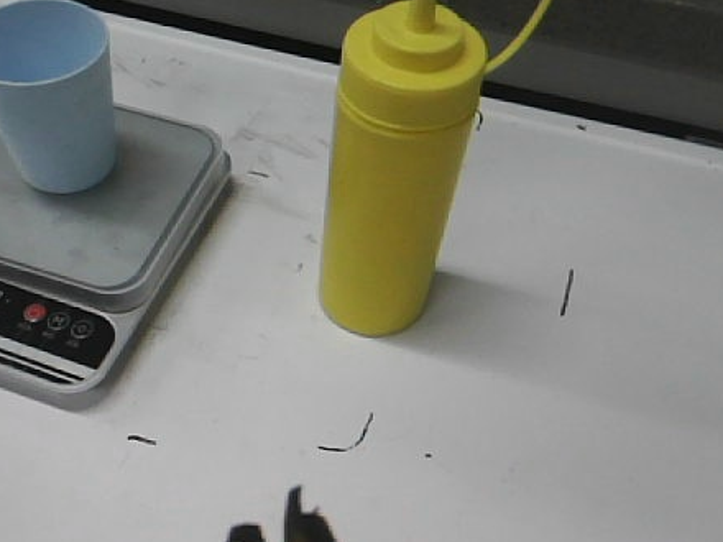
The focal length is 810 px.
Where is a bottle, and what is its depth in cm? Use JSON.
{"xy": [411, 59], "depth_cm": 32.8}
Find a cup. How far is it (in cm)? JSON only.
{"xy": [35, 56], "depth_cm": 44.7}
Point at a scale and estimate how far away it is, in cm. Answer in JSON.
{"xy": [25, 289], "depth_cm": 45.0}
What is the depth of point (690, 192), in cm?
53.1
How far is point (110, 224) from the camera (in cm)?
45.8
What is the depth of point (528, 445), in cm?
41.9
